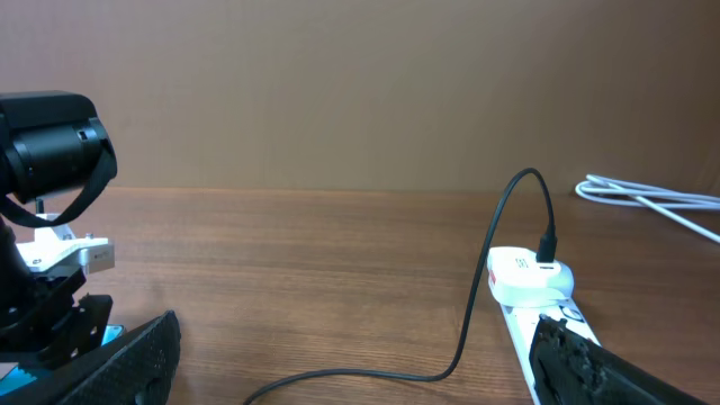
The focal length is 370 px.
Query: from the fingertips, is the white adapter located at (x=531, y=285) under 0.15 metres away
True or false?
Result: False
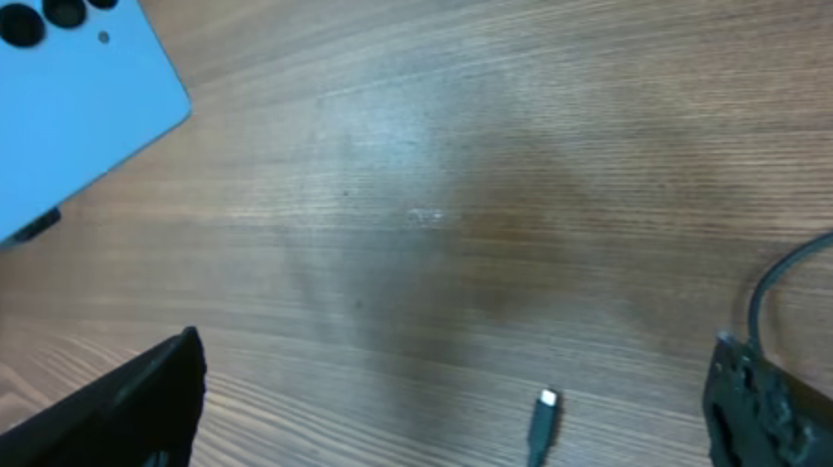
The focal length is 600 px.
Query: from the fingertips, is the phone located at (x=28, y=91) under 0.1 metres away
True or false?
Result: False
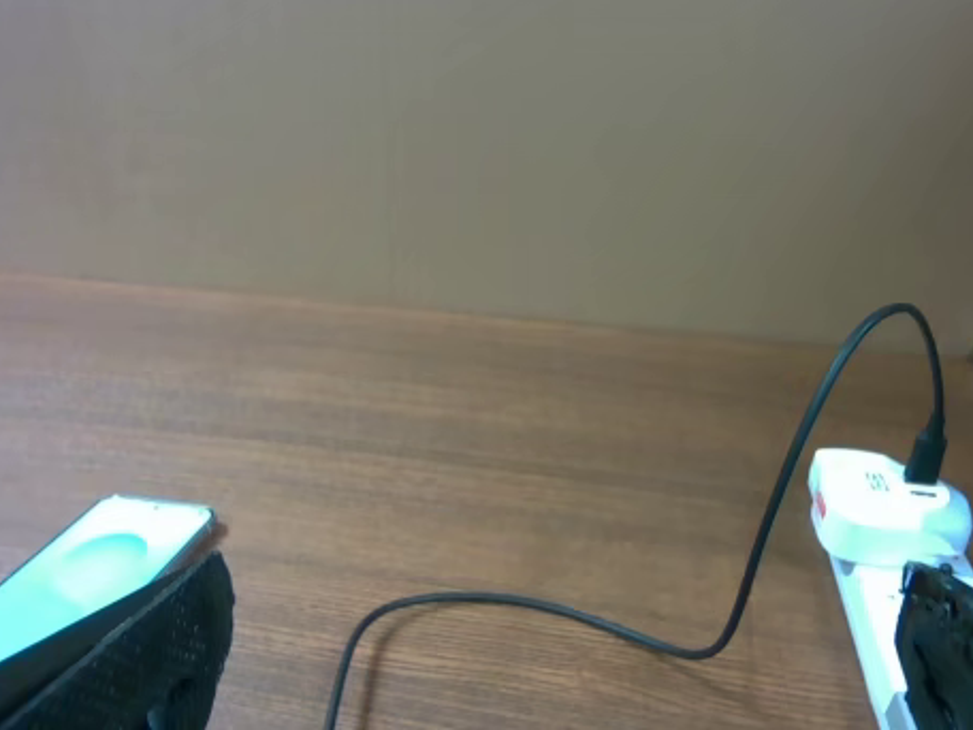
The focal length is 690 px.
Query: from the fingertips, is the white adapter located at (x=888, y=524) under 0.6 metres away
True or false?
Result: True
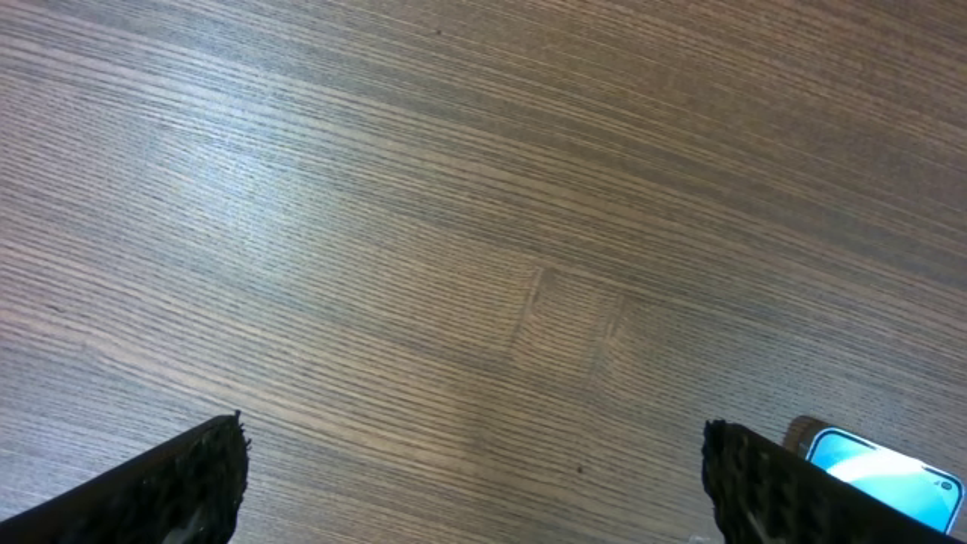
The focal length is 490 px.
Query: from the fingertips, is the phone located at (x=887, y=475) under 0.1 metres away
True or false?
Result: False
